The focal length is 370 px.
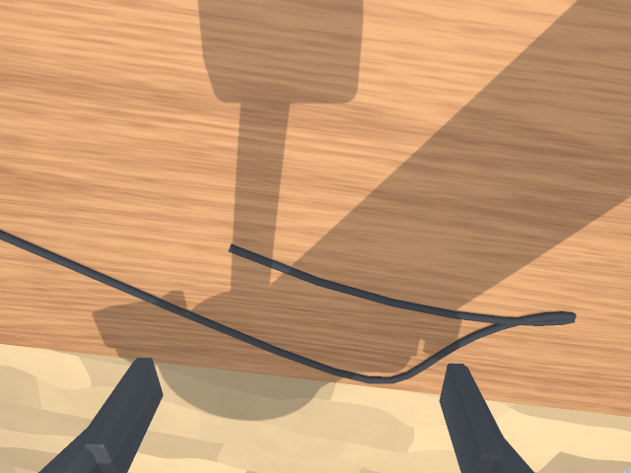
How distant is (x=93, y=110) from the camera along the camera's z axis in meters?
0.133

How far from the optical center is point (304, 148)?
0.450ft

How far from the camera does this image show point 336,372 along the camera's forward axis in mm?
198

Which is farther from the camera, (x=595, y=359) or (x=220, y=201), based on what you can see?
(x=595, y=359)

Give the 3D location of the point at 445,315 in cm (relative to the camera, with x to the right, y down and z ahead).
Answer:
(6.1, 3.8, 17.3)

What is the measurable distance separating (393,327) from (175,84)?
5.65 inches

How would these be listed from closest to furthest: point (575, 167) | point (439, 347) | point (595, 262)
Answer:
point (575, 167)
point (595, 262)
point (439, 347)

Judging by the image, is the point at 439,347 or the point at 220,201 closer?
the point at 220,201

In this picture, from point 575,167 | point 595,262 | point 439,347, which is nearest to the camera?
point 575,167

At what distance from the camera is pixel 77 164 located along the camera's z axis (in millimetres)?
144

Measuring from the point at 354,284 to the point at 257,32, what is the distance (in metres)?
0.109

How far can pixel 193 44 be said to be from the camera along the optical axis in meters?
0.120

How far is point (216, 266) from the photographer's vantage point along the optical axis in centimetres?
16.8

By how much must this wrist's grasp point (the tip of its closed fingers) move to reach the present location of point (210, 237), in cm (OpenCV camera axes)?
(-4.0, -5.1, 2.7)

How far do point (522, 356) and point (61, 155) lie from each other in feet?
0.760

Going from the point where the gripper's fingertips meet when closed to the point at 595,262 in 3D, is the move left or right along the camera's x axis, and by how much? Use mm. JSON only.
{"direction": "right", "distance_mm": 127}

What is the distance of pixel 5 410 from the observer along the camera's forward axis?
238mm

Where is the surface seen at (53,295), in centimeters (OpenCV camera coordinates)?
(-12.9, 2.9, 18.1)

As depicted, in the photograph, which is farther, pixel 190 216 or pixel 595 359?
pixel 595 359

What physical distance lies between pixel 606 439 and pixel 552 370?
0.088 metres

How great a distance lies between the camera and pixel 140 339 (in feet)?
0.640

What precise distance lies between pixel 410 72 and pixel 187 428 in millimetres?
246

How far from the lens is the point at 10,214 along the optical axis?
0.516ft

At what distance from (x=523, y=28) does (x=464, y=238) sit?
3.06 inches

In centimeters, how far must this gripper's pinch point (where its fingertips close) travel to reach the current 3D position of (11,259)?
14.6

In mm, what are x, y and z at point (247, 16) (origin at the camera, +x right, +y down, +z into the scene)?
(-21, -69, 116)
